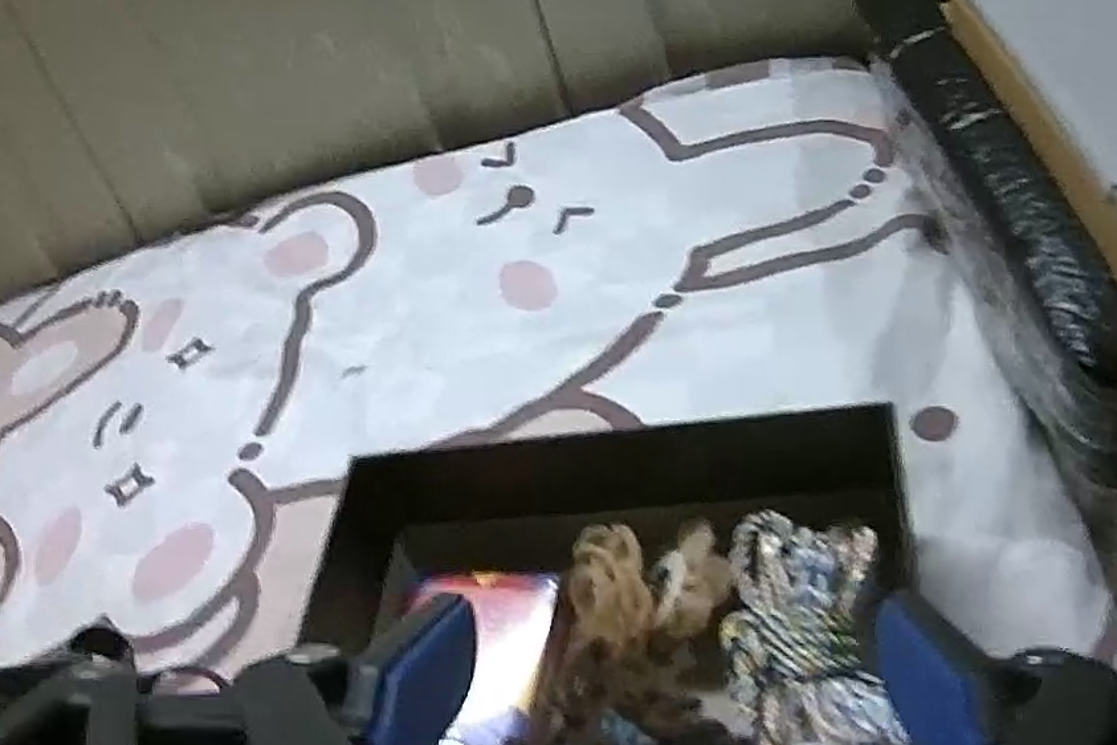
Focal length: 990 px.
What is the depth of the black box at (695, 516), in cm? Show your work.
Physical size ≈ 20.8 cm
Opposite edges: (323, 557), (904, 494)
Size in the image = √((904 - 323)² + (557 - 494)²) = 584 px
Distance from the camera = focal length × physical size / size in the image = 990 × 20.8 / 584 = 35.3 cm
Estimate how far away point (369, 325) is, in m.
0.52
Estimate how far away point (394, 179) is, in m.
0.61
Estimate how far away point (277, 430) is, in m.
0.47
